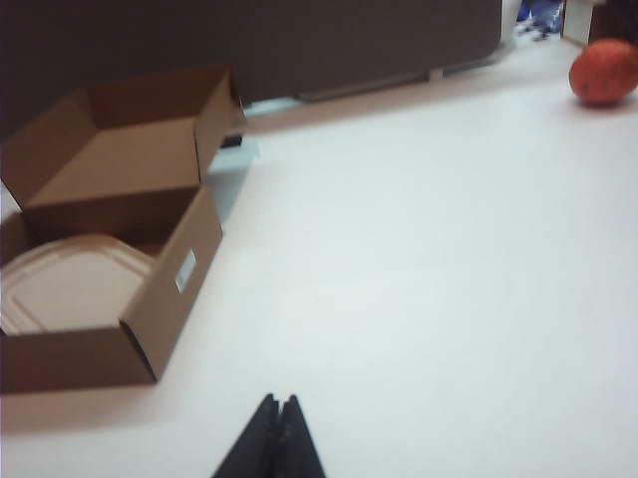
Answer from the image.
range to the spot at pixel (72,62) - 27.7 in
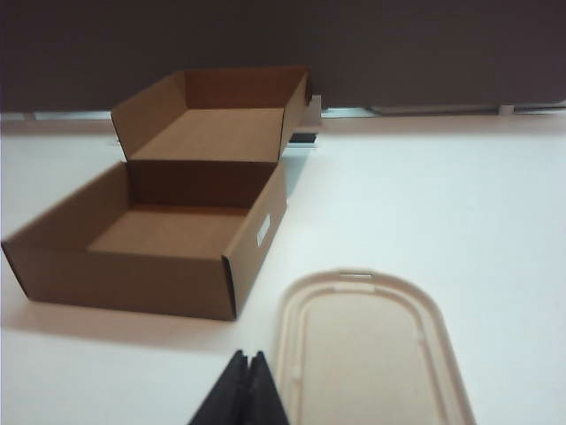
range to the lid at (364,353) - 11.5 in
